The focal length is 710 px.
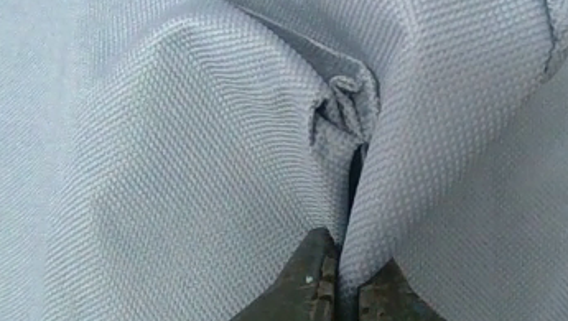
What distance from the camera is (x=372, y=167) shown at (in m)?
0.117

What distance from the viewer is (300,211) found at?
0.138 m

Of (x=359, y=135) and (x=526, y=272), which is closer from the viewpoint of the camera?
(x=359, y=135)

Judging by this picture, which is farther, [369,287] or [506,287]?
[506,287]

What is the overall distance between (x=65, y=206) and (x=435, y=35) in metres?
0.090

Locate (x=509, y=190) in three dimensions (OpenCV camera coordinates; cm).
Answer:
(4.9, 0.6, 14.9)

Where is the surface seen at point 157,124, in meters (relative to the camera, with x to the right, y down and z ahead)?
(-0.025, -0.007, 0.147)

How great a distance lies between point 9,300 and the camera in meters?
0.177

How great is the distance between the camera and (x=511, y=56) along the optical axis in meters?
0.116

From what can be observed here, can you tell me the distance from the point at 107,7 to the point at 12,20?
0.035 meters

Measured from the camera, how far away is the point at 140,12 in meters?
0.154

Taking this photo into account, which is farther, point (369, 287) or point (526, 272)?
point (526, 272)

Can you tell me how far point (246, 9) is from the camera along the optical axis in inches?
5.82

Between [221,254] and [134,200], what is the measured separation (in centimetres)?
2.1

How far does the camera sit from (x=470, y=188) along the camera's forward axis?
0.471ft

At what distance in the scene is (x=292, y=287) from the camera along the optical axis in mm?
109

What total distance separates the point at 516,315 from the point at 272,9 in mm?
85

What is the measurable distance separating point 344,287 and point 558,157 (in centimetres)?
6.5

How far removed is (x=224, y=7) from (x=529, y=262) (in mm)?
86

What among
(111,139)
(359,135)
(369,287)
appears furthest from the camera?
(111,139)

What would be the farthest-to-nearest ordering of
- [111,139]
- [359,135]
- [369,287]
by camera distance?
1. [111,139]
2. [359,135]
3. [369,287]

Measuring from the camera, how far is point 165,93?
146mm

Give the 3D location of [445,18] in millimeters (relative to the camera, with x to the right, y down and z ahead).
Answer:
(26, -23, 113)
